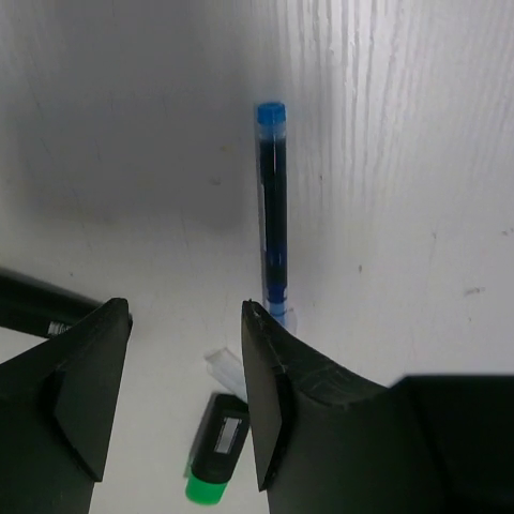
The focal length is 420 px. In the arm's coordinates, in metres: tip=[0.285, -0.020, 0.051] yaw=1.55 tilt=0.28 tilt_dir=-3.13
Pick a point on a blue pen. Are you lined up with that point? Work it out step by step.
Blue pen: at (273, 111)
Where the gripper would land: (186, 246)
Offset right in the image ≈ 0.031 m
Offset up in the image ≈ 0.060 m
Image right, in the arm's axes = (cos(yaw), sin(yaw)) = (cos(1.55), sin(1.55)) = (0.021, 1.000)
Image up, in the arm's axes = (-sin(yaw), cos(yaw)) = (-1.000, 0.021)
Move = offset right × image right + offset up × image up = 0.031 × (0.021, 1.000) + 0.060 × (-1.000, 0.021) = (-0.059, 0.032) m
Target = tip + move = (0.285, -0.020) + (-0.059, 0.032) = (0.226, 0.012) m
Length of the move = √((-0.059)² + 0.032²) = 0.067 m
Lined up (within 0.02 m)? 0.067 ≥ 0.02, so no
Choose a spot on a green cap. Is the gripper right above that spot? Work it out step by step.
Green cap: at (203, 493)
Where the gripper would land: (186, 246)
Offset right in the image ≈ 0.009 m
Offset up in the image ≈ -0.188 m
Image right, in the arm's axes = (cos(yaw), sin(yaw)) = (cos(1.55), sin(1.55)) = (0.021, 1.000)
Image up, in the arm's axes = (-sin(yaw), cos(yaw)) = (-1.000, 0.021)
Move = offset right × image right + offset up × image up = 0.009 × (0.021, 1.000) + (-0.188) × (-1.000, 0.021) = (0.188, 0.005) m
Target = tip + move = (0.285, -0.020) + (0.188, 0.005) = (0.473, -0.015) m
Length of the move = √(0.188² + 0.005²) = 0.188 m
Lined up (within 0.02 m)? 0.188 ≥ 0.02, so no
